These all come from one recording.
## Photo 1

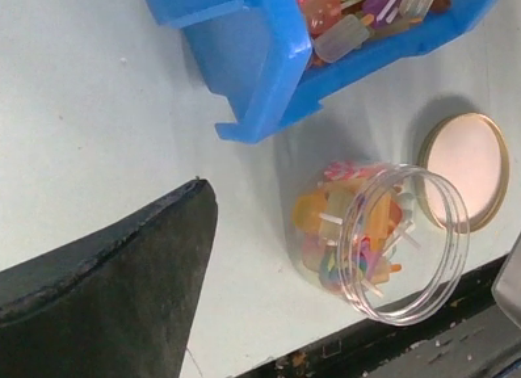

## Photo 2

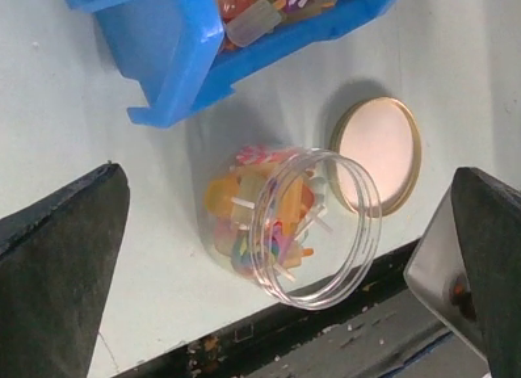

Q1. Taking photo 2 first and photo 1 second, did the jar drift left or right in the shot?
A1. Right.

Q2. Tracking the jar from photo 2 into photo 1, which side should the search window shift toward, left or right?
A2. Right.

